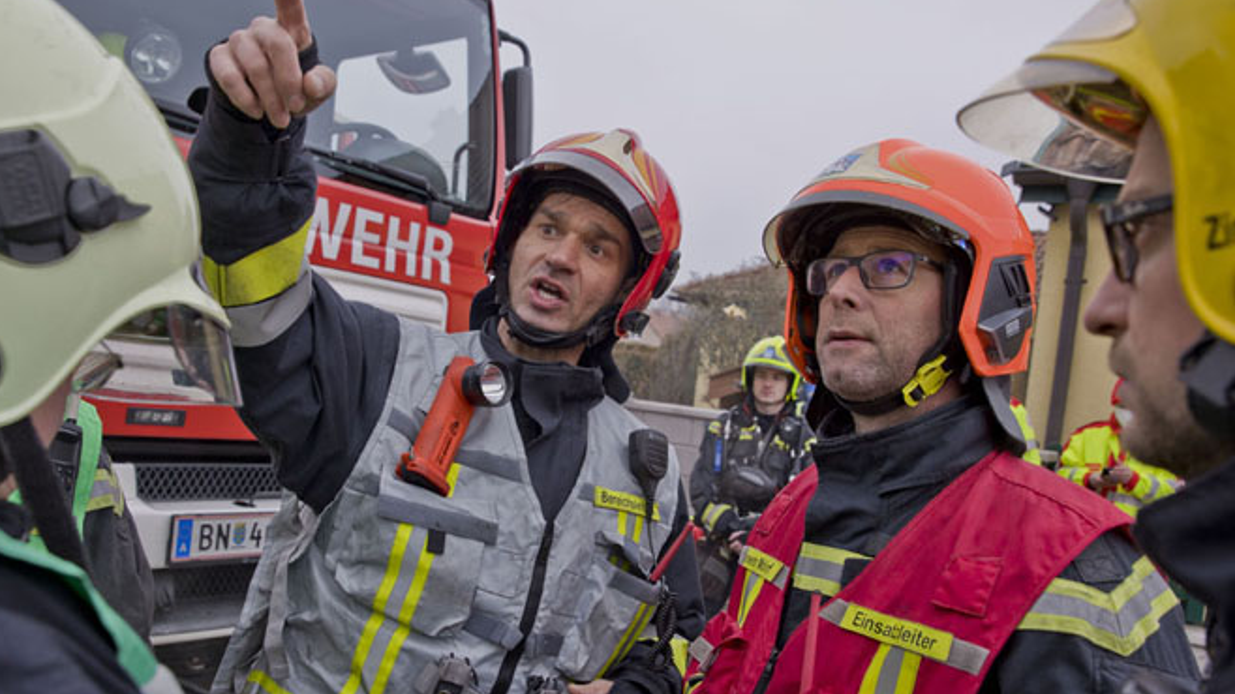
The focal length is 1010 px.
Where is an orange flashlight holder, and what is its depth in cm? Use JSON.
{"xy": [453, 421], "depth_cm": 134.7}
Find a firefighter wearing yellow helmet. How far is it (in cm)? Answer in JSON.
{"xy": [746, 460], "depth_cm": 371.5}
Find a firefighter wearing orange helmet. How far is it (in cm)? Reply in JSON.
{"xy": [905, 578], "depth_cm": 116.4}
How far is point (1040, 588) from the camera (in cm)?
107.1
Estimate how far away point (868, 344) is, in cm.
132.6
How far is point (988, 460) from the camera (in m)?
1.23
